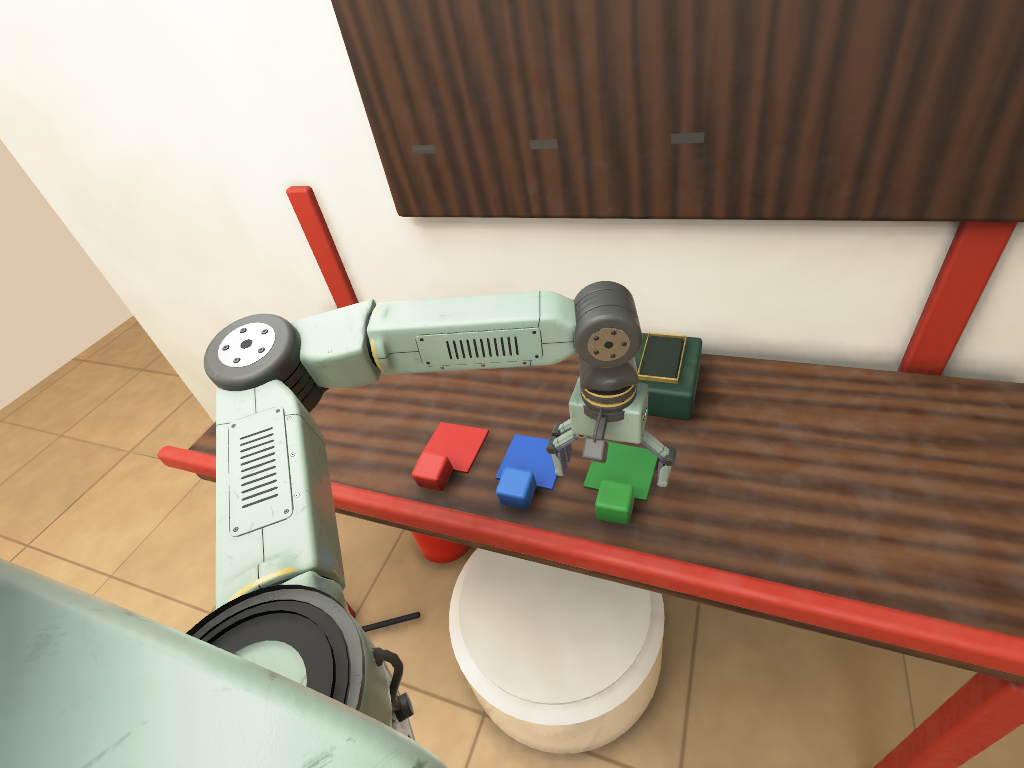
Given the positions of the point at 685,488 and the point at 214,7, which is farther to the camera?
the point at 214,7

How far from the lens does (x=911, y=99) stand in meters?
0.658

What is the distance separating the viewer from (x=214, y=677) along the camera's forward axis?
11.1 cm

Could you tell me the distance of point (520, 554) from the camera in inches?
32.83

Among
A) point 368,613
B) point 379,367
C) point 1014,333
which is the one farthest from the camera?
point 368,613

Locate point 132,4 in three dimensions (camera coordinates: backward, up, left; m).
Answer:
(-0.981, 0.700, 0.700)

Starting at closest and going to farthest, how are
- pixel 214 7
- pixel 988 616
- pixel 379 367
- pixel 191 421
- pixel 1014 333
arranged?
pixel 379 367
pixel 988 616
pixel 1014 333
pixel 214 7
pixel 191 421

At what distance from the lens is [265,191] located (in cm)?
117.6

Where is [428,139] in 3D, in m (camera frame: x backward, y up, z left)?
(-0.912, 0.419, 0.143)

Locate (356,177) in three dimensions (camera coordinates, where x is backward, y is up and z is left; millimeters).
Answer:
(-1069, 415, 312)

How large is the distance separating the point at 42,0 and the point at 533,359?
4.213 feet

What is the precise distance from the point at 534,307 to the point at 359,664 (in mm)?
350

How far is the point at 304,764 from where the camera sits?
0.101 meters

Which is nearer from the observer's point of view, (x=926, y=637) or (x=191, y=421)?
(x=926, y=637)

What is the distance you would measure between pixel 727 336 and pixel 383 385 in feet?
2.284

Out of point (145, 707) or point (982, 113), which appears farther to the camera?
point (982, 113)

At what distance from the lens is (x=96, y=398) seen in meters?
2.542

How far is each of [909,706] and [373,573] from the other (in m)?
1.365

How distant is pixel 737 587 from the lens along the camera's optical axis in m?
0.650

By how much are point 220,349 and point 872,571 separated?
81.2 cm

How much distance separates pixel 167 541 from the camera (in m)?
1.822

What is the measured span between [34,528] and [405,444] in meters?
1.904

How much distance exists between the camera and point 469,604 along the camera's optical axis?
1242mm
